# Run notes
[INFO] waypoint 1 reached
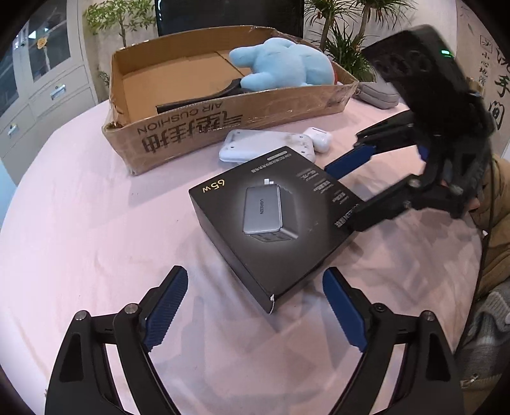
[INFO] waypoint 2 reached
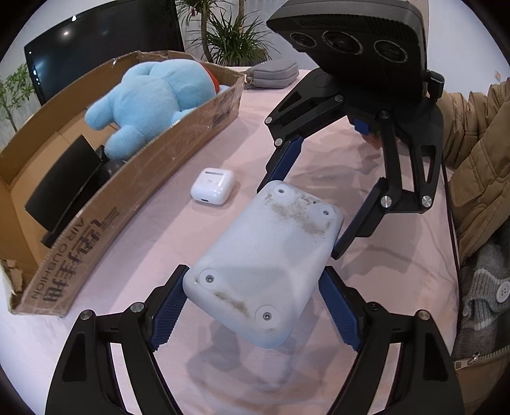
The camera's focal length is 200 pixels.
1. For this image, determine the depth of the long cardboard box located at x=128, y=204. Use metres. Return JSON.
{"result_m": 0.166}
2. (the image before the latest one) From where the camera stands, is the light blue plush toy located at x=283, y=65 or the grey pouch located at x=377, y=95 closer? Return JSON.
{"result": "light blue plush toy"}
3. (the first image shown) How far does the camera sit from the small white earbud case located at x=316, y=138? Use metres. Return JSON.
{"result_m": 0.215}
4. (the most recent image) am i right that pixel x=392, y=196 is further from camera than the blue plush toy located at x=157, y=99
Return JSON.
{"result": false}
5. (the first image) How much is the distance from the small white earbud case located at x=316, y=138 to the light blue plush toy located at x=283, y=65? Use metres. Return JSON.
{"result_m": 0.124}
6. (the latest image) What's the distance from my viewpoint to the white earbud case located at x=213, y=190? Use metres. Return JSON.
{"result_m": 0.187}
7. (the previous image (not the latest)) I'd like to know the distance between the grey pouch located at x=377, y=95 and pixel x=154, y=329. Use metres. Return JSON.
{"result_m": 0.550}
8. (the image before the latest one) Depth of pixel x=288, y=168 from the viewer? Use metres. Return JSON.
{"result_m": 0.158}
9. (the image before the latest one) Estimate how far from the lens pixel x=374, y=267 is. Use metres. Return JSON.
{"result_m": 0.150}
